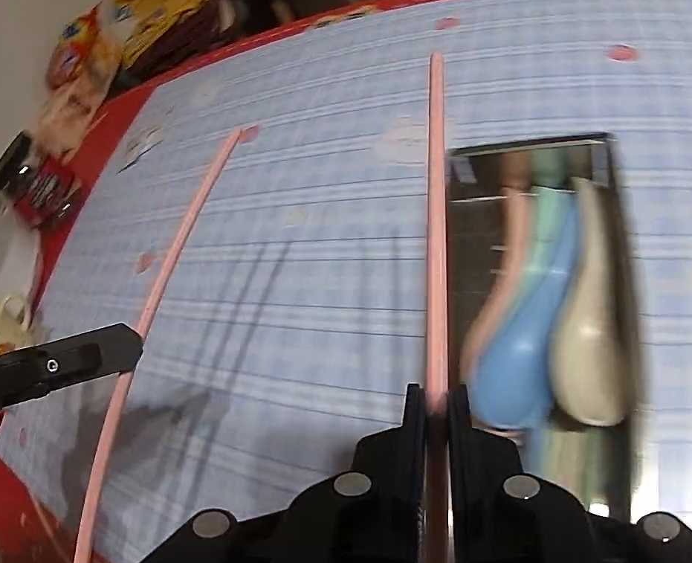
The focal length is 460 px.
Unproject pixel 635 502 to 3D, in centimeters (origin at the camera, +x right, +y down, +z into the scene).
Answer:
(10.9, 8.9, 13.7)

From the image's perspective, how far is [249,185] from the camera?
399 mm

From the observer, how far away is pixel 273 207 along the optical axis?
369 millimetres

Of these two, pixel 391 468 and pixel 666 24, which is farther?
pixel 666 24

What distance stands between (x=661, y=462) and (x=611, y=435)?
0.099ft

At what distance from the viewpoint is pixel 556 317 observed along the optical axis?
0.202 meters

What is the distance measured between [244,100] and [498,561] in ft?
1.698

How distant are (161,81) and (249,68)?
25.2 cm

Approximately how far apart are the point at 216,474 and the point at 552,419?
0.692ft

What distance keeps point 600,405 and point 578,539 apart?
12.8 cm

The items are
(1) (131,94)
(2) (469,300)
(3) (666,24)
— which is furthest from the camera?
(1) (131,94)

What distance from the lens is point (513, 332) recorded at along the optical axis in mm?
207

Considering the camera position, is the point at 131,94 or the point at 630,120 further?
the point at 131,94

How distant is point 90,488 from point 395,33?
0.466m

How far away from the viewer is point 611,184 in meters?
0.203

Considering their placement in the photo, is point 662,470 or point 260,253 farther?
point 260,253

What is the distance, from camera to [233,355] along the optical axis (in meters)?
0.314

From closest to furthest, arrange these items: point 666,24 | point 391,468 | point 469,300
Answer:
point 391,468, point 469,300, point 666,24

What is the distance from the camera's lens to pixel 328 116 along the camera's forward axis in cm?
39.8

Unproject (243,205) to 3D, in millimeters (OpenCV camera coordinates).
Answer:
(-91, -65, 390)

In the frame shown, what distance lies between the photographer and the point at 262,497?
0.253m

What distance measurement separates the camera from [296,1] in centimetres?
114.9

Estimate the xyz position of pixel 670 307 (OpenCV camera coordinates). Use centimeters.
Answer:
(16.6, 1.4, 19.3)
